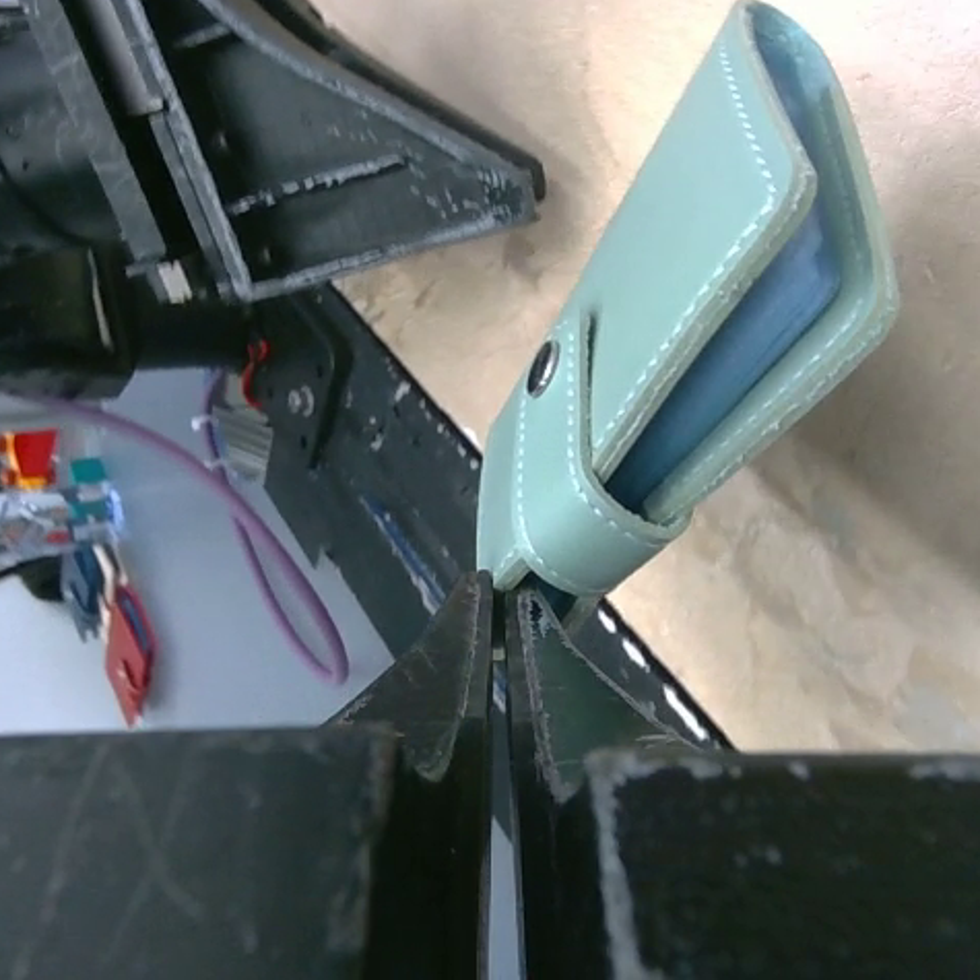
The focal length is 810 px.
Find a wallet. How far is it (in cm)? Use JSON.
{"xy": [733, 294], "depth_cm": 9.1}
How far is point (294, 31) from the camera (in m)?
0.213
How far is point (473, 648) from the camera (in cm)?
10.7
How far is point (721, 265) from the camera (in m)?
0.090
